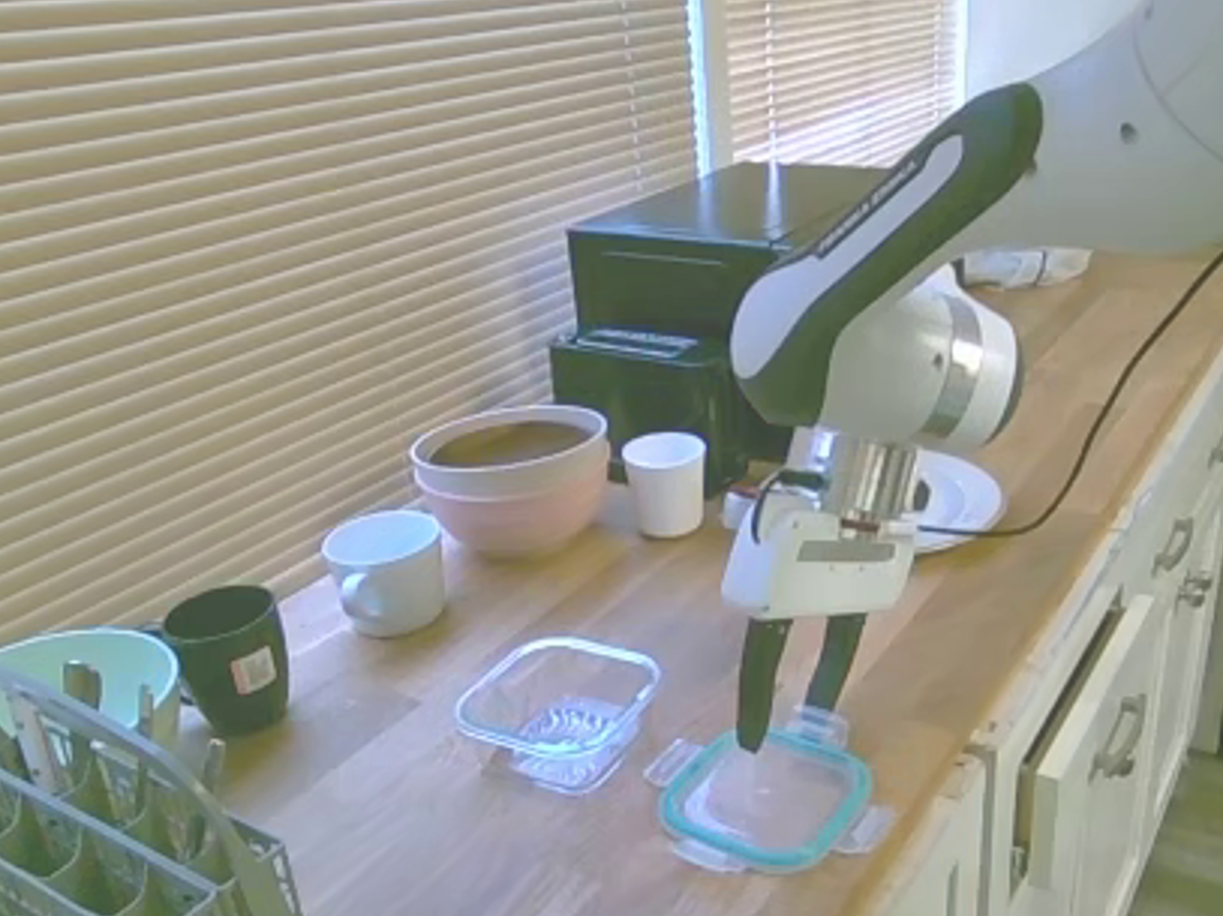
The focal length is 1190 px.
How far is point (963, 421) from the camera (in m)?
0.710
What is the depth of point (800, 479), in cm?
78.0
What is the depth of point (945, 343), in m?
0.692
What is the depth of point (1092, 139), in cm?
52.3
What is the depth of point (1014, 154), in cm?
53.9
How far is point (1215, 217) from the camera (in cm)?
52.7
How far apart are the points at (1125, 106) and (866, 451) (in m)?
0.316
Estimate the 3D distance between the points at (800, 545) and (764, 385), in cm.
13.8
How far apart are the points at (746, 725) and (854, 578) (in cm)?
13.0
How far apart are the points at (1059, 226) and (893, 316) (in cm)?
14.4
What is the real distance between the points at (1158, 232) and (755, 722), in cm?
42.1
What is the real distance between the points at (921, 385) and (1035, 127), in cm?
18.4
